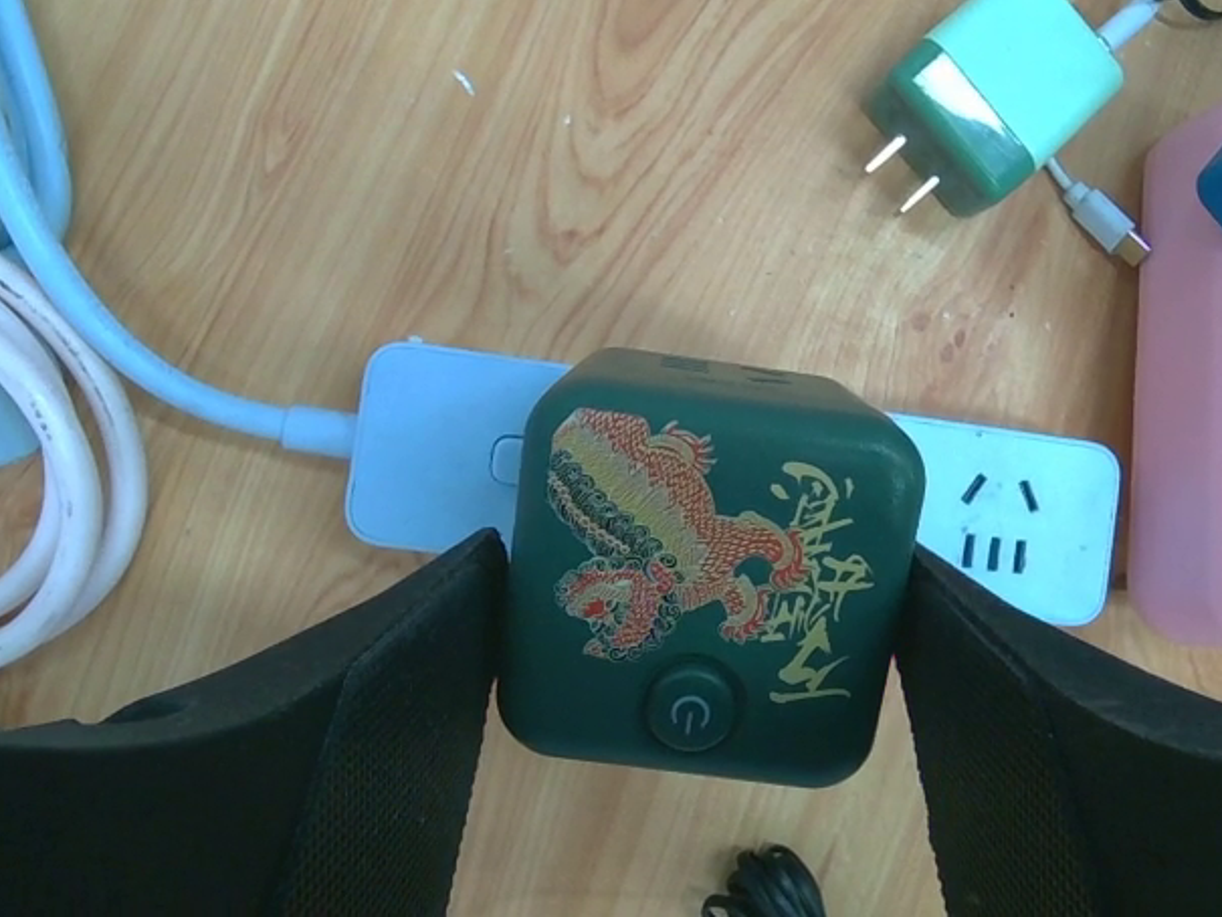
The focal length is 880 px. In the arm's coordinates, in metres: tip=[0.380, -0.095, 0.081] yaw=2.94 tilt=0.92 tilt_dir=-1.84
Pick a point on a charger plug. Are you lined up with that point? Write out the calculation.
Charger plug: pixel (994, 89)
Spot straight below the gripper: (694, 549)
Error right in the picture ≈ 0.071 m
Error up in the picture ≈ 0.103 m
Picture right, in the arm's axes = (cos(yaw), sin(yaw)) = (cos(2.94), sin(2.94)) = (-0.980, 0.200)
Picture up, in the arm's axes = (-sin(yaw), cos(yaw)) = (-0.200, -0.980)
Move = error right · picture right + error up · picture up = 0.071 · (-0.980, 0.200) + 0.103 · (-0.200, -0.980) = (-0.090, -0.087) m
Goal = tip + move = (0.380, -0.095) + (-0.090, -0.087) = (0.290, -0.182) m
Length of the move = √((-0.090)² + (-0.087)²) = 0.125 m
Lined up (within 0.02 m)? 0.125 ≥ 0.02, so no
